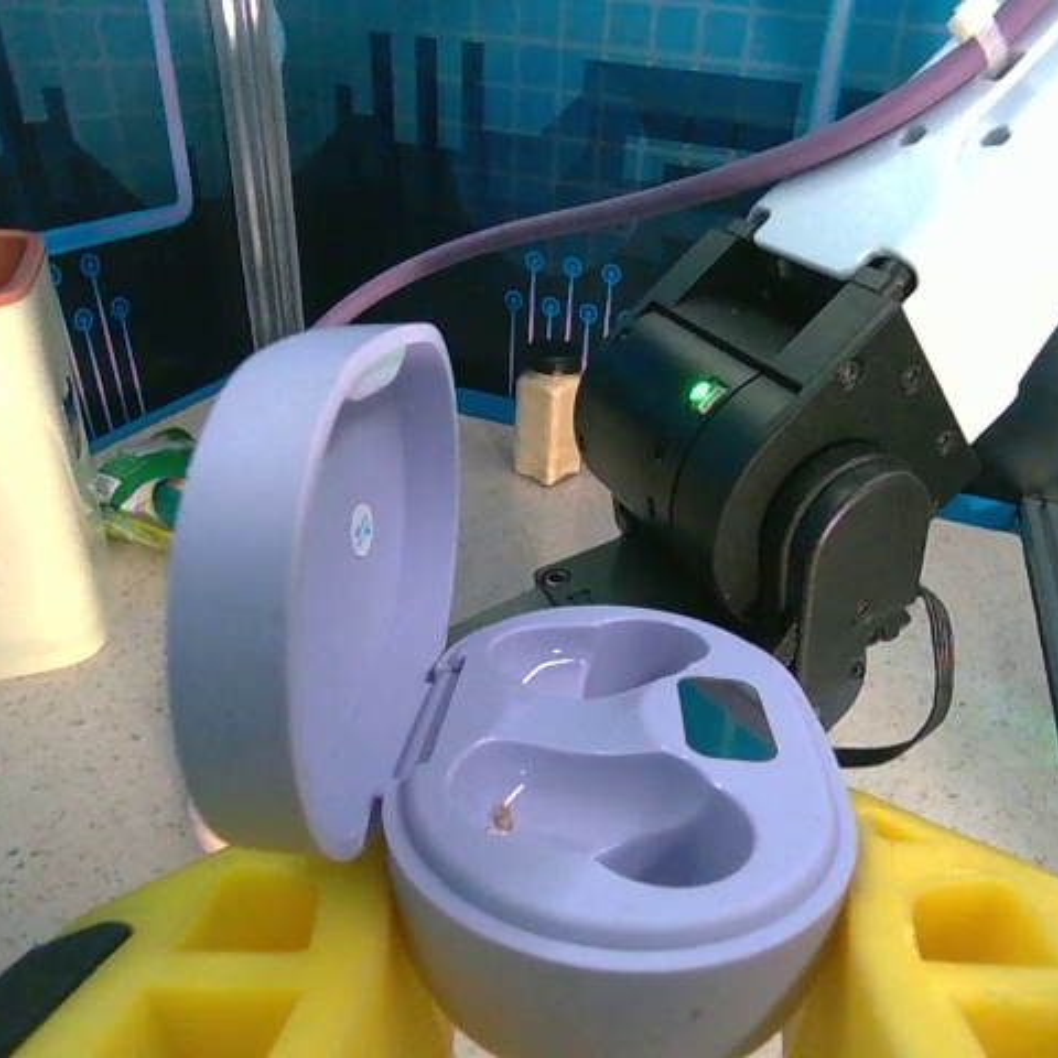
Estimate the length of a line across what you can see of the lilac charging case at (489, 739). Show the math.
True size: about 5.8 cm
Edge pixels: (195, 455), (781, 1022)
Apparent size = sqrt((781 - 195)^2 + (1022 - 455)^2) = 815 px
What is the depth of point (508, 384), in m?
0.839
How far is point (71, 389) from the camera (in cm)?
46.3
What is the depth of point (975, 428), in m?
0.193
